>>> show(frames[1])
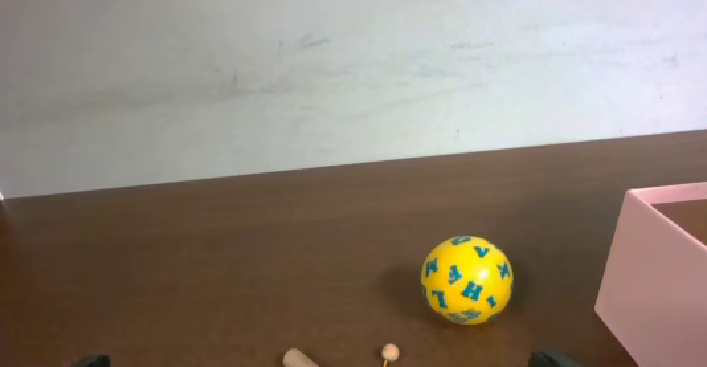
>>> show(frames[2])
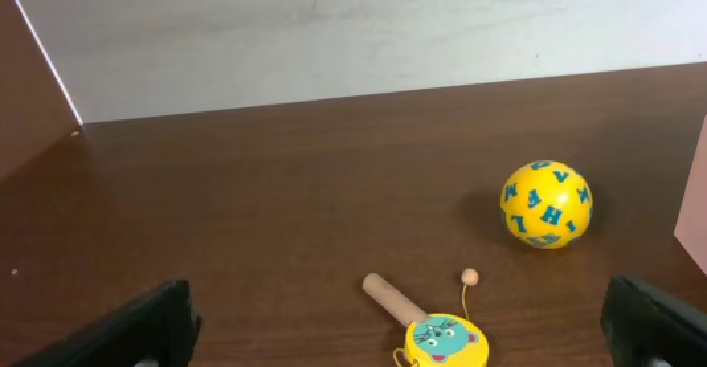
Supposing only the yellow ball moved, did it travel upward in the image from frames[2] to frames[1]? No.
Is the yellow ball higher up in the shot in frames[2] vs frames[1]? Yes.
